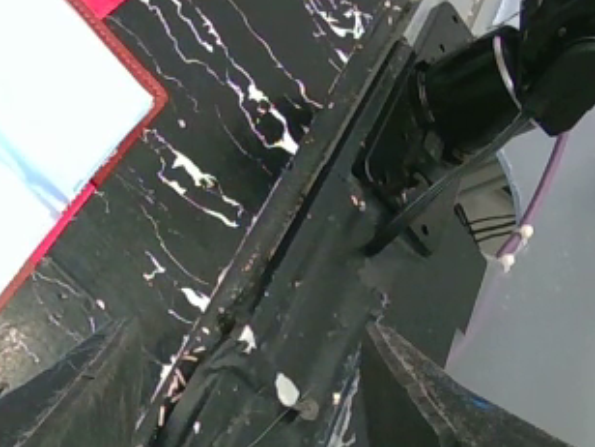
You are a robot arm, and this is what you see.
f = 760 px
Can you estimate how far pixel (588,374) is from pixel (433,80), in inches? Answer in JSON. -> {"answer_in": 9.5}
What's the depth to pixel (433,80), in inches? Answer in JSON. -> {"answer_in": 17.8}
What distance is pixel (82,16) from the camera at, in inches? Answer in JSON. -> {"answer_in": 11.4}
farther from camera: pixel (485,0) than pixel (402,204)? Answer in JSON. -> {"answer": true}
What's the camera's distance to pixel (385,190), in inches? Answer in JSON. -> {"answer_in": 16.2}
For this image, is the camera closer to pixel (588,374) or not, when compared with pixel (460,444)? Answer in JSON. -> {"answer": false}
